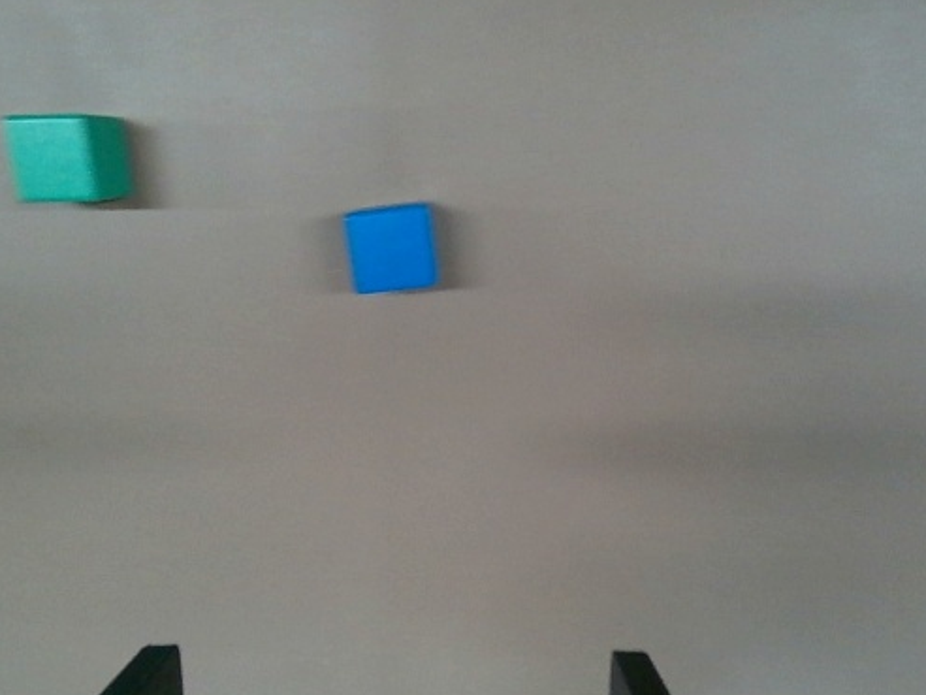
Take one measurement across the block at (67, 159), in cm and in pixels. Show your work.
True span: about 4.8 cm
Opposite edges: (67, 115), (67, 200)
Span in pixels = 200 - 115 = 85 px
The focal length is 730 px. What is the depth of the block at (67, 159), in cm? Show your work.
Distance = focal length * true span / span in pixels = 730 * 4.8 / 85 = 41.2 cm
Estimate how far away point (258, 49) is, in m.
0.452
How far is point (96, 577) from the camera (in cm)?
58.1
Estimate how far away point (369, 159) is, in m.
0.471
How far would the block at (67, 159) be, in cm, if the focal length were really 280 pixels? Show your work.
Distance = focal length * true span / span in pixels = 280 * 4.8 / 85 = 15.8 cm
